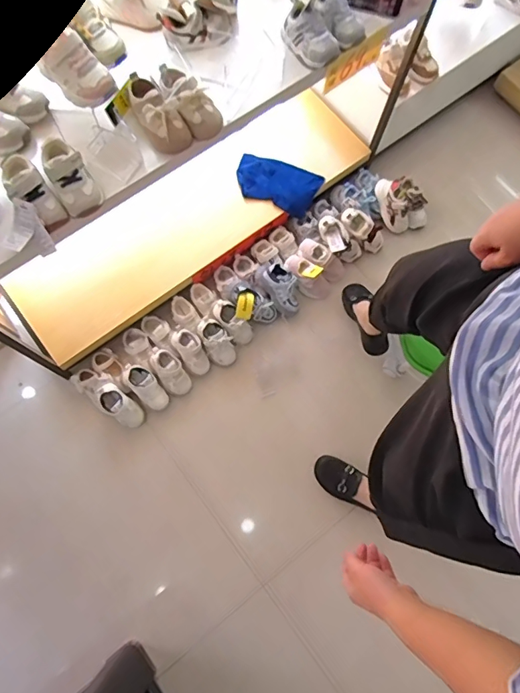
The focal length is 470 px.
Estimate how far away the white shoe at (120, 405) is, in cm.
124.9
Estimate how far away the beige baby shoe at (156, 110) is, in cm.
82.7
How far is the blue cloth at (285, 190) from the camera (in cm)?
140.7
